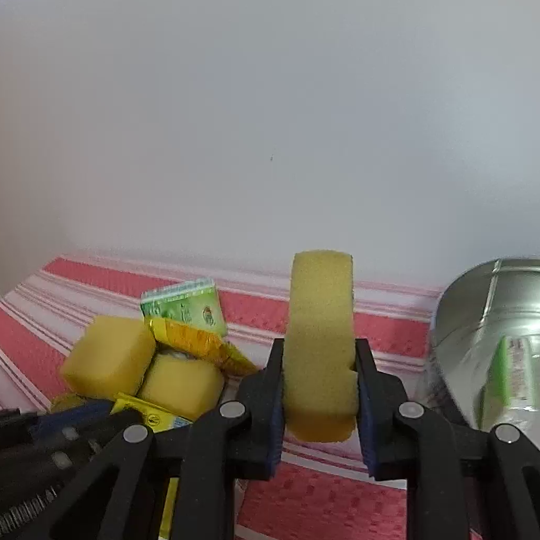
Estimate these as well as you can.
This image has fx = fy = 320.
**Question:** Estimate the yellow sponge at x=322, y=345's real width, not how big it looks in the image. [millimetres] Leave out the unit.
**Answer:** 24

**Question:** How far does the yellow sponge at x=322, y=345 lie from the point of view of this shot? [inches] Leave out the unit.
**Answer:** 4.0

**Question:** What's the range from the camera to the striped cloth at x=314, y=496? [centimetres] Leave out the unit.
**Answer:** 14.4

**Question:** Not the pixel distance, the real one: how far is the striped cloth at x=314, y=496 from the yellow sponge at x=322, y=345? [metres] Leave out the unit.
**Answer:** 0.108

